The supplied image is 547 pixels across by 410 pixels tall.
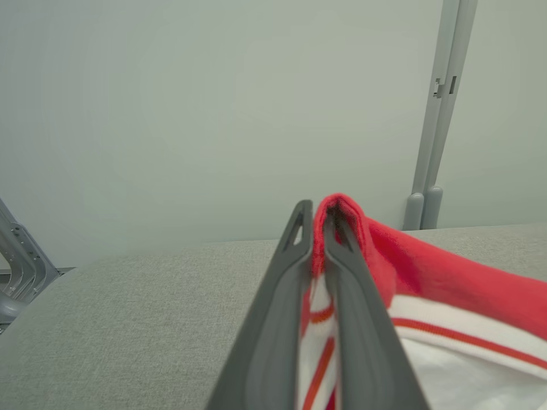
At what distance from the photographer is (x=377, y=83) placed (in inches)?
18.99

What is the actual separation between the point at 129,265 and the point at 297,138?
35.6 cm

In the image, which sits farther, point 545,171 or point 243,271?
point 545,171

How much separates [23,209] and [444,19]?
37.17 inches

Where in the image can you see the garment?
(457,296)

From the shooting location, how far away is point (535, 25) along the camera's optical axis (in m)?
0.417

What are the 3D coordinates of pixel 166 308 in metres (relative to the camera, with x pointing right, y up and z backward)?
(-0.106, -0.103, -0.296)

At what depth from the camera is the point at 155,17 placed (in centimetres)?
44.8

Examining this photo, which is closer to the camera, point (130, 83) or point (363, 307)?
point (363, 307)

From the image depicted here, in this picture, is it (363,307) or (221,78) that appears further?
(221,78)

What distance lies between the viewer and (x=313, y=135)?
545 mm

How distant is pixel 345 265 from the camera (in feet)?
0.242

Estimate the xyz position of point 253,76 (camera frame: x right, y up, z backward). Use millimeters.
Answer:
(-34, 227, -490)

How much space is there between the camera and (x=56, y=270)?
2.584 feet

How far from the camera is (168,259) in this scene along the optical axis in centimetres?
36.4

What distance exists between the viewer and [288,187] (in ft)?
2.018

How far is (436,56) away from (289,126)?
294 mm

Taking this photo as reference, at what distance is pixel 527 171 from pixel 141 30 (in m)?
0.852
